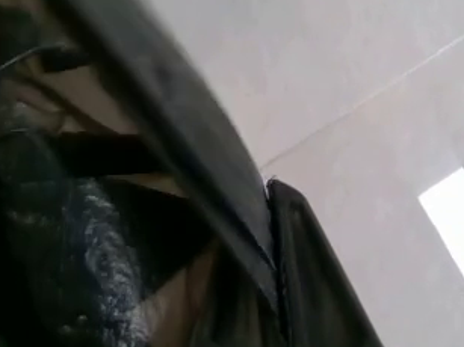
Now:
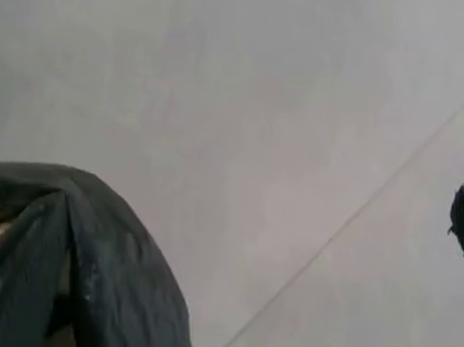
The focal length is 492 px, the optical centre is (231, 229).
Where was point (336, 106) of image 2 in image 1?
[275, 8]
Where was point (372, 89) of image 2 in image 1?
[315, 3]
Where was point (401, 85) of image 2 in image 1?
[343, 9]
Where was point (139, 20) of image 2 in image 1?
out of view
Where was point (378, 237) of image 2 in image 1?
[285, 163]
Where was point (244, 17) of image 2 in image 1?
out of view
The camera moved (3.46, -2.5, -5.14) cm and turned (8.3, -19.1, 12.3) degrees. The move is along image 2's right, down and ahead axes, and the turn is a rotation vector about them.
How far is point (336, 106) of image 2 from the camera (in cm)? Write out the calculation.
Same point in image 1: (275, 8)
Lens distortion: small
Without the rotation = (275, 8) rotated by (-8.3, 19.1, -12.3) degrees = (400, 55)
Shift in x = 400 - 336 = 64 px
Pixels from centre = 400 - 231 = 169 px
Depth = (focal length * move right - pixels from centre * move ahead) / shift = (492 * 3.46 - 169 * (-5.14)) / 64 = (1702.32 - (-868.66)) / 64 = 2570.98 / 64 = 40.2 cm
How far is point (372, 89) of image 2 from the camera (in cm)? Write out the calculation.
Same point in image 1: (315, 3)
Lens distortion: small
Without the rotation = (315, 3) rotated by (-8.3, 19.1, -12.3) degrees = (441, 36)
Shift in x = 441 - 372 = 69 px
Pixels from centre = 441 - 231 = 210 px
Depth = (focal length * move right - pixels from centre * move ahead) / shift = (492 * 3.46 - 210 * (-5.14)) / 69 = (1702.32 - (-1079.4)) / 69 = 2781.72 / 69 = 40.3 cm
